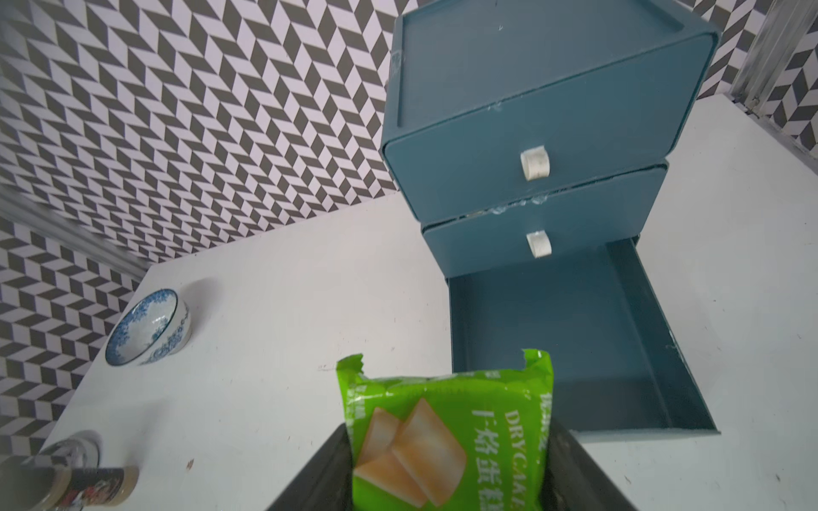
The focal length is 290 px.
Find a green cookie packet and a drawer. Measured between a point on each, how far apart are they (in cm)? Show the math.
Green cookie packet: pixel (450, 437), depth ≈ 7.4 cm
Drawer: pixel (594, 213), depth ≈ 24.1 cm
Difference across the image ≈ 16.0 cm
Depth difference = 24.1 − 7.4 = 16.7 cm
Total distance = √(difference across the image² + depth difference²) = √(16.0² + 16.7²) = 23.1 cm
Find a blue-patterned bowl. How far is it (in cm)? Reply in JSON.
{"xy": [140, 336], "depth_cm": 46.2}
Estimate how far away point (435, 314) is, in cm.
36.4
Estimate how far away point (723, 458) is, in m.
0.227
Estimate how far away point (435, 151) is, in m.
0.185
